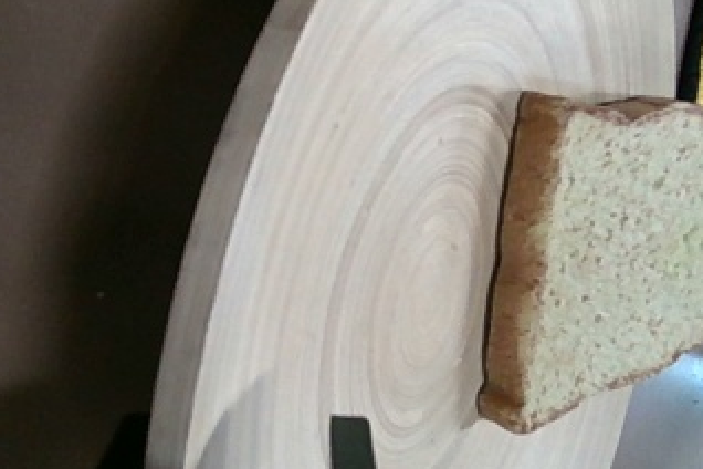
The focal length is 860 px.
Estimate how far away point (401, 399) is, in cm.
26.0
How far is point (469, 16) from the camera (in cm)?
24.1
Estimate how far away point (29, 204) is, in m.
0.15
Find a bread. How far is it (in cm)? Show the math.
Position in the image: (620, 244)
Edge pixels: (603, 392), (640, 100)
Span in the image = √((640 - 603)² + (392 - 100)²) = 294 px
Actual span ≈ 11.1 cm
Depth = focal length × actual span / span in the image = 860 × 11.1 / 294 = 32.5 cm
